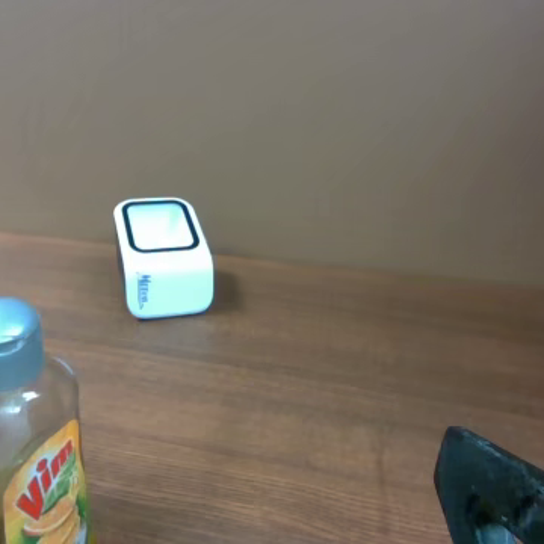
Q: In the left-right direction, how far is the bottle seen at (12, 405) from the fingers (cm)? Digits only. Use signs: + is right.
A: -7.2
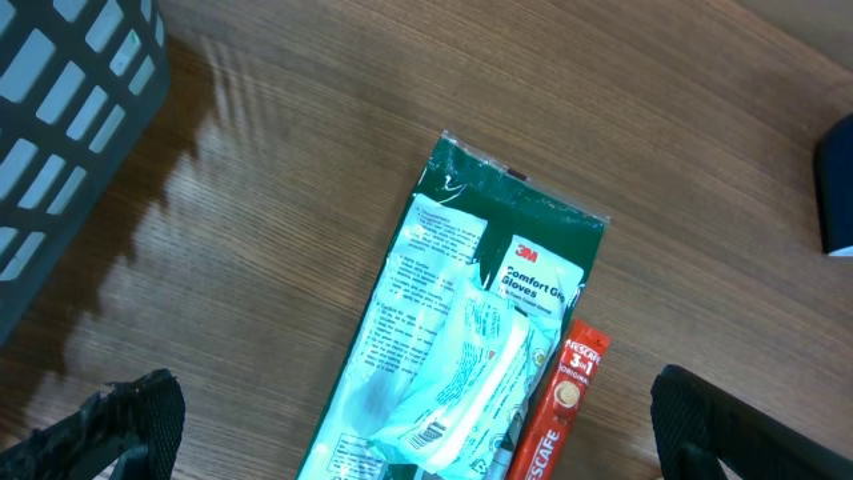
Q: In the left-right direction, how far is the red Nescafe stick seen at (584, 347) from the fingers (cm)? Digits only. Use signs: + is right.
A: 11.0
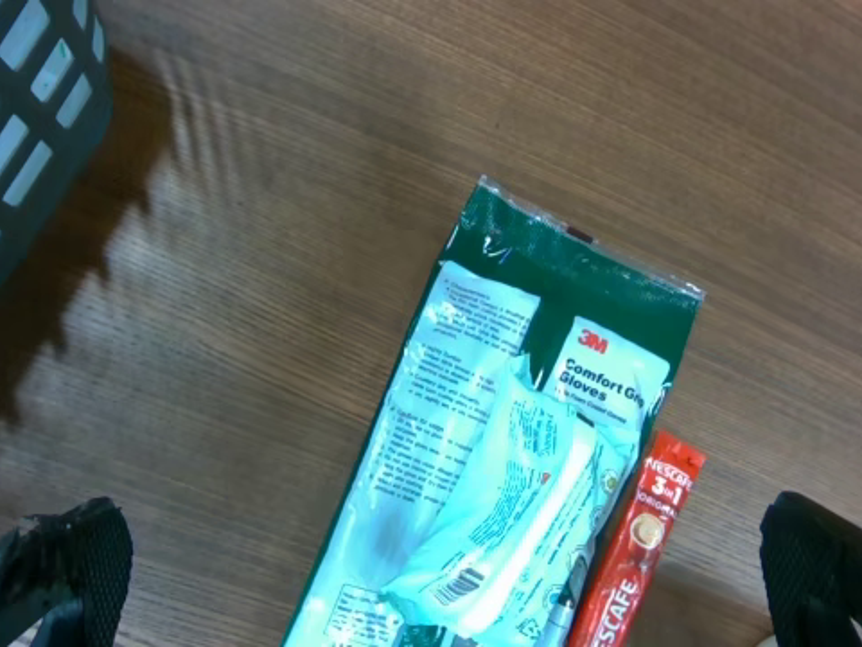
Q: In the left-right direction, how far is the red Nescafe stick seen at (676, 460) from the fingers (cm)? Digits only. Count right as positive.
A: 11.4
